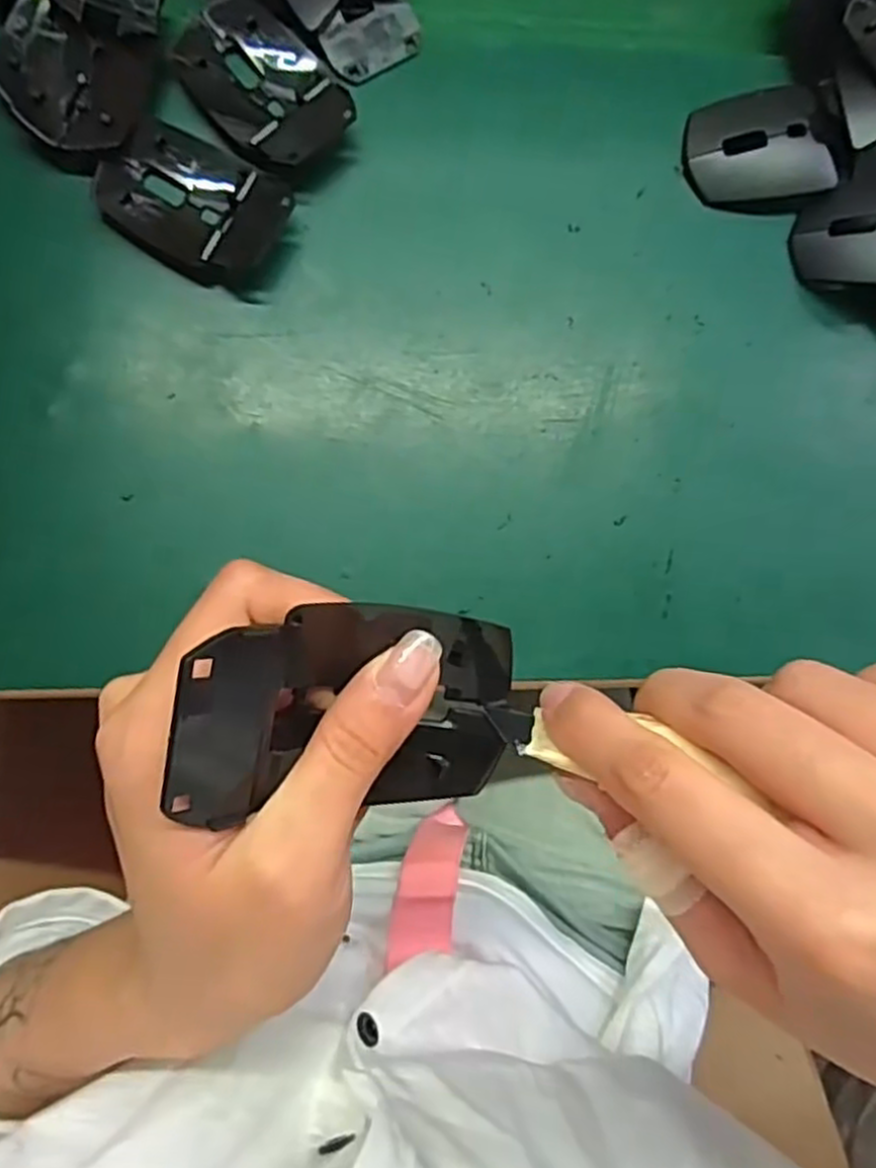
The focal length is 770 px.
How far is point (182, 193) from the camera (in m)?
0.322
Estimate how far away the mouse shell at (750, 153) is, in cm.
35.6
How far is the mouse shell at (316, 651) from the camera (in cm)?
17.6
